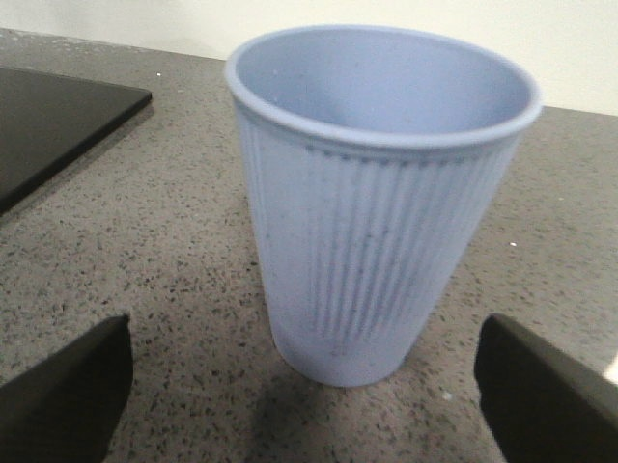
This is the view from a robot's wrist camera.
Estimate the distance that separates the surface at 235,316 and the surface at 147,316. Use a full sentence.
The straight-line distance between the surface at 235,316 and the surface at 147,316 is 35 mm.

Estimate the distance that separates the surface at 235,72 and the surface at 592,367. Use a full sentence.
The straight-line distance between the surface at 235,72 and the surface at 592,367 is 172 mm.

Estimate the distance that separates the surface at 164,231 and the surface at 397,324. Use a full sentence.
The straight-line distance between the surface at 164,231 and the surface at 397,324 is 137 mm.

